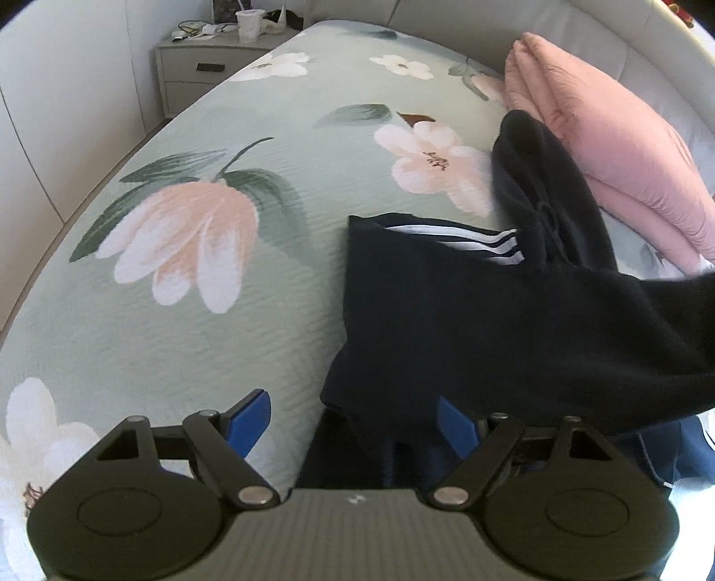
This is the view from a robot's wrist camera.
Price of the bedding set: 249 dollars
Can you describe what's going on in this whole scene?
A two-fingered gripper with blue tips is held over a bed covered in a pale green sheet with large flowers. Dark clothing, including a piece with white stripes, lies on the bed beside folded pink bedding. A small nightstand with a few items on it stands in the far corner.
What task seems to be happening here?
Someone or something appears to be folding or arranging dark clothes on a bed.
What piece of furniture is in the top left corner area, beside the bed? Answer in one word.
Nightstand
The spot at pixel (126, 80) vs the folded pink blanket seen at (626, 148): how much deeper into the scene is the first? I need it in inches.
12.8 in
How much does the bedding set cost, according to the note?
The bedding set costs 249 dollars.
